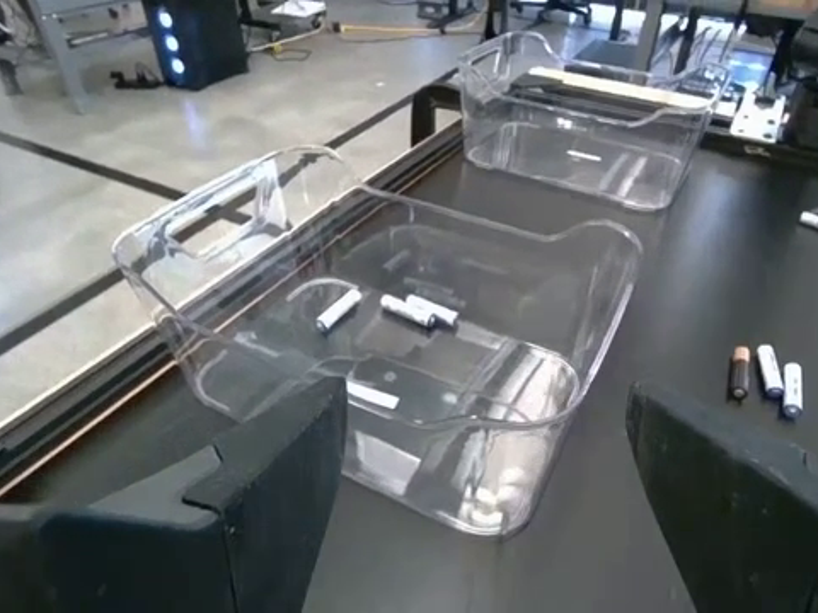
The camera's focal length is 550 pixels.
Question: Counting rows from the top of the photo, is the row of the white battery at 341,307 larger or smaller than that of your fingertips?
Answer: The row number is smaller for the white battery at 341,307.

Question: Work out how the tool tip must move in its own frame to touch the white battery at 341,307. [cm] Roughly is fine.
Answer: Using the gripper's own axes, the move from the fingertips to the white battery at 341,307 is 8 centimetres left, 8 centimetres down and 29 centimetres forward.

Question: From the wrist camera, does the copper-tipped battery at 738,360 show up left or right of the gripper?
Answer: My answer: right.

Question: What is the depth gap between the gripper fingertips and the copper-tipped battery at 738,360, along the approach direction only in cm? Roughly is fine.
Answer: 24 centimetres ahead.

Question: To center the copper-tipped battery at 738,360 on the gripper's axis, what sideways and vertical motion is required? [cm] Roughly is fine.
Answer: It's 19 centimetres right and 10 centimetres down in the gripper's frame.

